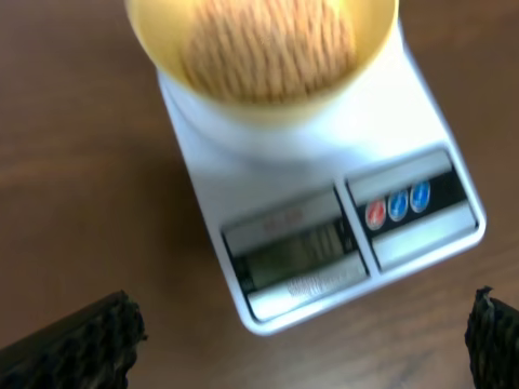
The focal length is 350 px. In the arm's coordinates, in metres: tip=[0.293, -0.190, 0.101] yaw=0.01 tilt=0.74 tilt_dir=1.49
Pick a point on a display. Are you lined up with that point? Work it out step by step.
Display: pixel (288, 247)
Spot straight below the gripper: (291, 308)
Gap right in the picture ≈ -0.003 m
Gap up in the picture ≈ 0.032 m
Picture right, in the arm's axes = (cos(yaw), sin(yaw)) = (cos(0.01), sin(0.01)) = (1.000, 0.010)
Picture up, in the arm's axes = (-sin(yaw), cos(yaw)) = (-0.010, 1.000)
Move = gap right × picture right + gap up × picture up = -0.003 × (1.000, 0.010) + 0.032 × (-0.010, 1.000) = (-0.003, 0.032) m
Goal = tip + move = (0.293, -0.190) + (-0.003, 0.032) = (0.290, -0.158) m
Distance to move = √((-0.003)² + 0.032²) = 0.032 m
Lined up (within 0.02 m)? 0.032 ≥ 0.02, so no
